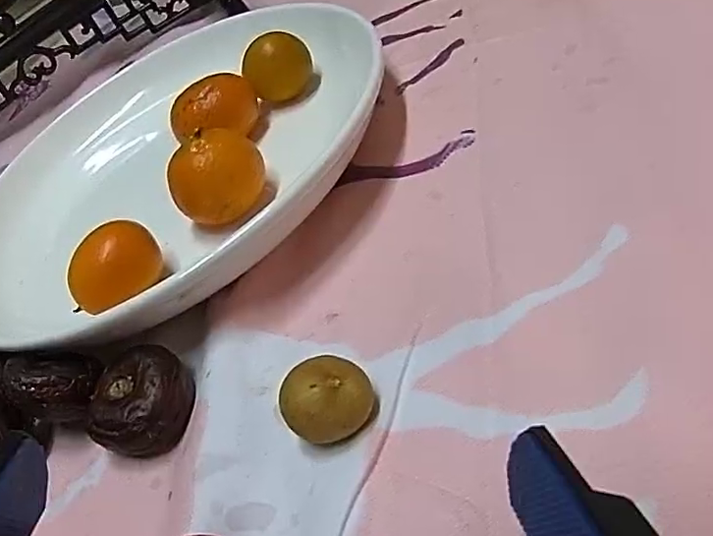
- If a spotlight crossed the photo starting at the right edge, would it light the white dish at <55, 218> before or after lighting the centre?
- after
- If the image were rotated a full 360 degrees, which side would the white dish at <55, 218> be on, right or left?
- left
